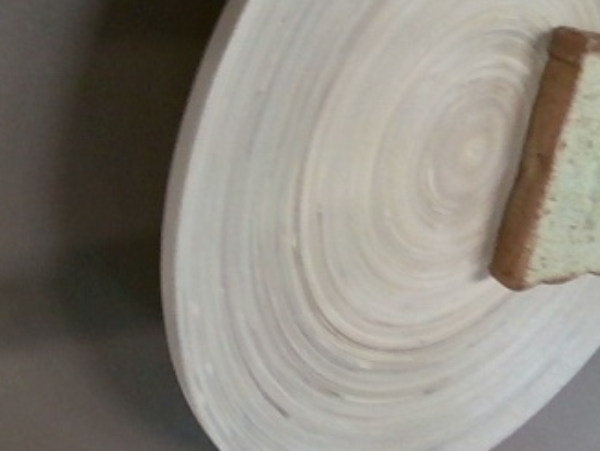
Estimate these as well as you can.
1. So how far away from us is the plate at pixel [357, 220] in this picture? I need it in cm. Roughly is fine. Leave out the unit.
27
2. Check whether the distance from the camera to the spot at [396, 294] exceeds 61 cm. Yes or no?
no
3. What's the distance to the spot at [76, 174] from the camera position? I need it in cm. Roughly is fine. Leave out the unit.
21
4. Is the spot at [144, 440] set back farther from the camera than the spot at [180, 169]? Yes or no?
yes
